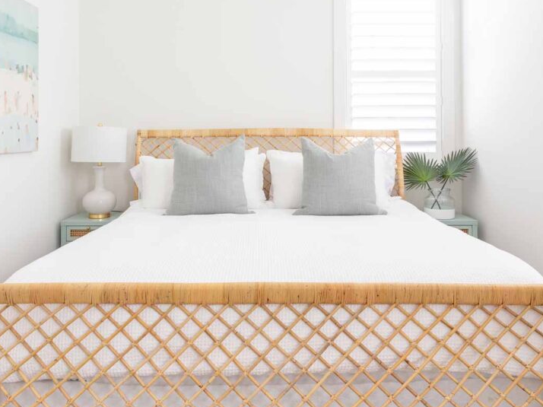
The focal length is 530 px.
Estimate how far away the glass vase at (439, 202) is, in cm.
352.0
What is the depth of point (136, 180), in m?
3.414
